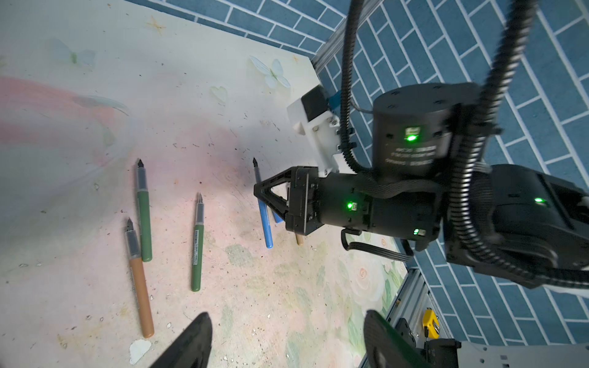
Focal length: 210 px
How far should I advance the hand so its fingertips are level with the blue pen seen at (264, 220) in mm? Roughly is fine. approx. 186 mm
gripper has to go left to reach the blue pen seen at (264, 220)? yes
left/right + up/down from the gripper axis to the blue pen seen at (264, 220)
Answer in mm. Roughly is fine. 33 mm to the left; 73 mm down
